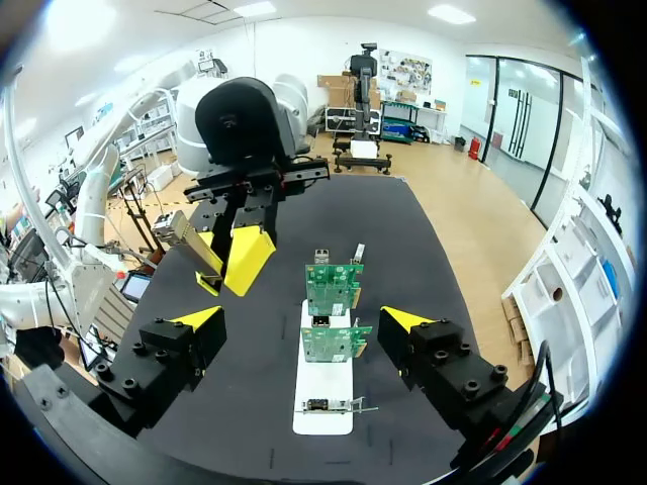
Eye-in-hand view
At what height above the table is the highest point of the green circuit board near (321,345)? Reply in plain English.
The top of the green circuit board near (321,345) is 5.3 in above the table.
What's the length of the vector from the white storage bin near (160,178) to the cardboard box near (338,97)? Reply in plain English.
The cardboard box near (338,97) lies at a distance from the white storage bin near (160,178) of about 113.9 in.
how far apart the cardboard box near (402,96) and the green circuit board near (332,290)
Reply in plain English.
The vector from the cardboard box near (402,96) to the green circuit board near (332,290) has a length of 174.9 in.
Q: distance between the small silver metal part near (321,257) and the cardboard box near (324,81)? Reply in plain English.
The estimated distance from the cardboard box near (324,81) to the small silver metal part near (321,257) is 138.0 in.
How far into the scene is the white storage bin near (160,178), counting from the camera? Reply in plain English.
The camera sees the white storage bin near (160,178) at a depth of 93.5 in.
